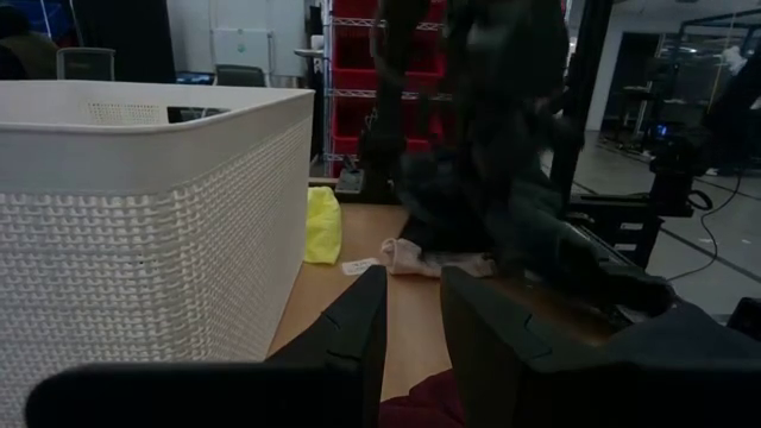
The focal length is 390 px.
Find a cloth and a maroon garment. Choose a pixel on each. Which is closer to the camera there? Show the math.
Cloth: at (406, 260), depth ≈ 51.2 cm
Maroon garment: at (429, 409), depth ≈ 27.9 cm
Depths: 27.9 < 51.2
Answer: maroon garment
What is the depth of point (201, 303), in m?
0.195
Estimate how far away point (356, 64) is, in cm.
214.9
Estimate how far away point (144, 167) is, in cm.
15.5
